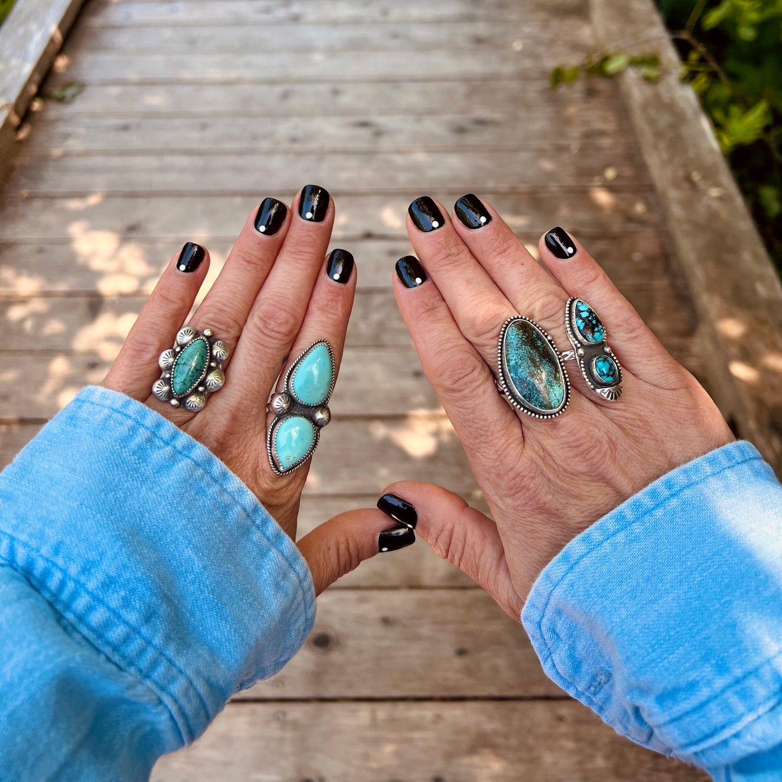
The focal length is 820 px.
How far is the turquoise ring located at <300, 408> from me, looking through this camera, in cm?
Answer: 29.0
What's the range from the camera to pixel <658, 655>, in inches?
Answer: 9.1
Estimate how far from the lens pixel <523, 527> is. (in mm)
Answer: 278
